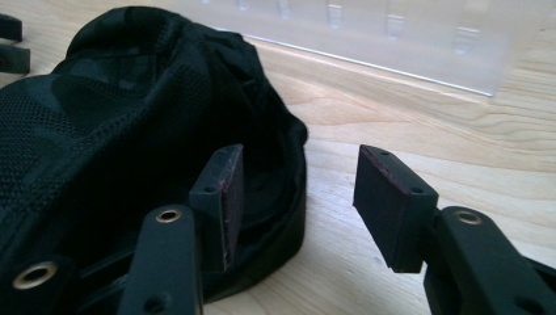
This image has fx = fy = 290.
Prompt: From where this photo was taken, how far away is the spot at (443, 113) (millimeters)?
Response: The estimated depth of the spot at (443, 113) from the camera is 179 mm.

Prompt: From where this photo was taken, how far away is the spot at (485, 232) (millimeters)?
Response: The estimated depth of the spot at (485, 232) from the camera is 63 mm.

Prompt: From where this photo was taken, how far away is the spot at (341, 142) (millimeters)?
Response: The estimated depth of the spot at (341, 142) from the camera is 178 mm.

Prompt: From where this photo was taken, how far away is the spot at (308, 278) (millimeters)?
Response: The estimated depth of the spot at (308, 278) from the camera is 138 mm.

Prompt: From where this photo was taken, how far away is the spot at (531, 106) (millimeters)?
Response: The estimated depth of the spot at (531, 106) from the camera is 173 mm.

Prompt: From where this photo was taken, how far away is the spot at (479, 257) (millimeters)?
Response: The estimated depth of the spot at (479, 257) from the camera is 56 mm.

